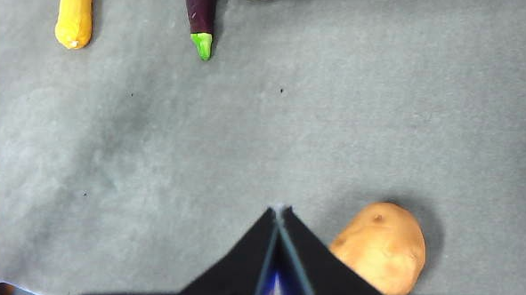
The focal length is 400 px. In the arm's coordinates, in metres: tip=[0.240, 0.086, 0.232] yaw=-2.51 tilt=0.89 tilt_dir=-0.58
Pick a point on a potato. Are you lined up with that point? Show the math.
Potato: at (381, 248)
Where the gripper would land, going straight down: (379, 275)
Offset right in the picture ≈ 0.004 m
Offset up in the picture ≈ 0.017 m
Picture right, in the arm's axes = (cos(yaw), sin(yaw)) = (cos(-2.51), sin(-2.51)) = (-0.807, -0.590)
Picture up, in the arm's axes = (-sin(yaw), cos(yaw)) = (0.590, -0.807)
Move = offset right · picture right + offset up · picture up = 0.004 · (-0.807, -0.590) + 0.017 · (0.590, -0.807) = (0.007, -0.016) m
Goal = tip + move = (0.240, 0.086) + (0.007, -0.016) = (0.247, 0.070) m
Distance to move = √(0.007² + (-0.016)²) = 0.017 m
Lined up (within 0.02 m)? 0.017 < 0.02, so yes
